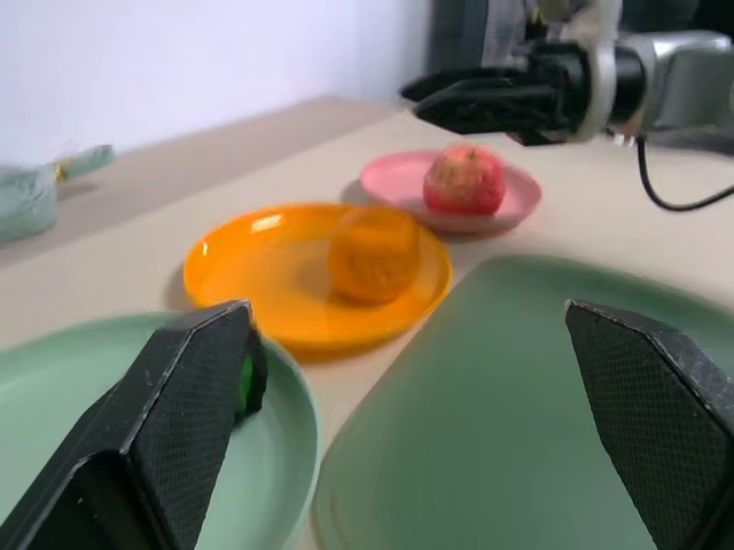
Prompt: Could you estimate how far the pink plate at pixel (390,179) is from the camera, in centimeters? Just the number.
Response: 52.0

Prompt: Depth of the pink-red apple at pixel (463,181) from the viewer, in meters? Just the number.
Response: 0.404

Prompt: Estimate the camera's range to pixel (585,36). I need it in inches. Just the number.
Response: 11.1

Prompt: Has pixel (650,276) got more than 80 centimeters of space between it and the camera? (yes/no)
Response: no

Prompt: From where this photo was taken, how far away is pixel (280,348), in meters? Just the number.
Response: 0.249

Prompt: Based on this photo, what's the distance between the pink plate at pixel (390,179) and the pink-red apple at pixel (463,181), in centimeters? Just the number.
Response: 13.3

